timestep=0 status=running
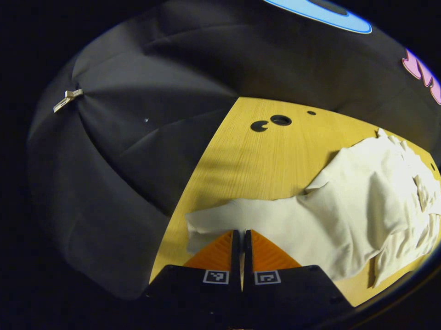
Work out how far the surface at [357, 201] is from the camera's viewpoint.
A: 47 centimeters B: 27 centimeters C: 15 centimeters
C
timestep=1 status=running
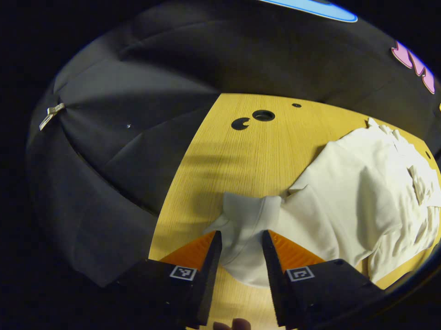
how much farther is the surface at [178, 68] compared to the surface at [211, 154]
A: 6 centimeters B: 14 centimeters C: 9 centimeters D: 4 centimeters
D
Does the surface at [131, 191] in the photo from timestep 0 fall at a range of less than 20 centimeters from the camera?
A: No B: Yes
A
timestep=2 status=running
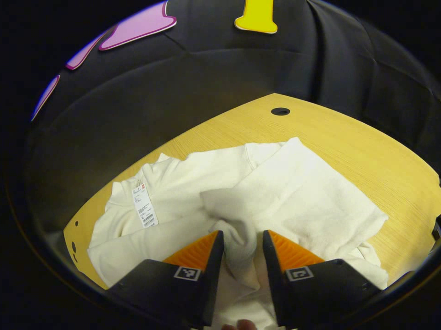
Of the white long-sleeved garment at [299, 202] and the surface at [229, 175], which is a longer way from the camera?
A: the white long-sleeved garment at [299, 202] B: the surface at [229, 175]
B
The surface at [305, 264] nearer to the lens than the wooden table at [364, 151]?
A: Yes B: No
A
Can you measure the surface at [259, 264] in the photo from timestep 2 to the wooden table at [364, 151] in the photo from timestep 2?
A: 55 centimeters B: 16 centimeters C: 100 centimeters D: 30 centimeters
D
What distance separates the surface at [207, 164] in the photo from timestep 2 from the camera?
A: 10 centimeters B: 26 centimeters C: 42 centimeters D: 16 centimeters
B
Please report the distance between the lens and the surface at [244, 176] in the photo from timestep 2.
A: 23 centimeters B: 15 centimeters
A
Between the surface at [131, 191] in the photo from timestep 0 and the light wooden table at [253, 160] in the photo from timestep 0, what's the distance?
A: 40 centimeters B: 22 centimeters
A
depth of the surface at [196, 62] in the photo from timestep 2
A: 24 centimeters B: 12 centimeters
A
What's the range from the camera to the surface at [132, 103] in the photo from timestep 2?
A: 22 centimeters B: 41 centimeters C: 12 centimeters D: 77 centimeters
A
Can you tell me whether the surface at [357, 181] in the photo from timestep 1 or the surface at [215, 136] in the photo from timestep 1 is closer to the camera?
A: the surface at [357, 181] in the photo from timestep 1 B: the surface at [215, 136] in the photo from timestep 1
A
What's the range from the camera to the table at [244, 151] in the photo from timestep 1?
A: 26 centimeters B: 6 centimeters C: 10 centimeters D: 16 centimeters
A
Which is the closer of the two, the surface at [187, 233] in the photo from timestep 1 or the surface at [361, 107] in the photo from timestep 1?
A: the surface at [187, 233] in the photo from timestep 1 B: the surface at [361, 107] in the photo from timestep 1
A
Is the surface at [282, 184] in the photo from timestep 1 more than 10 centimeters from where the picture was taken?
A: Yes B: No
A
